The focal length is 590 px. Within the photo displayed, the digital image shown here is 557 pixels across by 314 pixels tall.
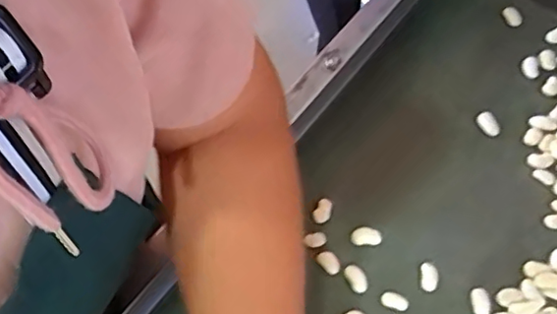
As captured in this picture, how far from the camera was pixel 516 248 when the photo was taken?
19.30 inches

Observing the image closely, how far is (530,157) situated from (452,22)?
0.150 meters

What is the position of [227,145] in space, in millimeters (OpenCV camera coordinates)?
(-28, -7, 325)

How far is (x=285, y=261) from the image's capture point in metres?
0.326

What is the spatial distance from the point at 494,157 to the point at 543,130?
0.051 m

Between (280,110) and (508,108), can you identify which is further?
(508,108)

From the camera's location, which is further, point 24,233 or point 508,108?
point 508,108

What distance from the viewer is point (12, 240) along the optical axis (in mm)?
209

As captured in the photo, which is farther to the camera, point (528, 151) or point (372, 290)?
point (528, 151)

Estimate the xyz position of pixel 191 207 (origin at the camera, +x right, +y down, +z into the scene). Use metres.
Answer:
(-0.049, 0.028, 0.332)

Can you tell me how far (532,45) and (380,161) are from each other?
202 millimetres

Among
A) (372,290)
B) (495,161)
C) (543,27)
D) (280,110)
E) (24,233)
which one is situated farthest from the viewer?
(543,27)

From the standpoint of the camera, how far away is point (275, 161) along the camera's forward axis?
0.326 m

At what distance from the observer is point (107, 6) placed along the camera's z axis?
20.2 cm

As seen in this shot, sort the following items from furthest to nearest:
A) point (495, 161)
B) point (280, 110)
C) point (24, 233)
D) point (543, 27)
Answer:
point (543, 27) > point (495, 161) > point (280, 110) > point (24, 233)

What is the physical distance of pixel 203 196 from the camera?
329mm

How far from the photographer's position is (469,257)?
48.3 cm

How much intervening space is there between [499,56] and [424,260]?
0.223m

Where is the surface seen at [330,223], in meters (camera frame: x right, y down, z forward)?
(0.041, 0.054, 0.489)

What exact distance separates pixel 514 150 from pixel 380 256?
0.529ft

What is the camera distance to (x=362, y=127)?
1.759 feet

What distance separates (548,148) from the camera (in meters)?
0.531

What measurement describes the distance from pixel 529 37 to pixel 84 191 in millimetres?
510
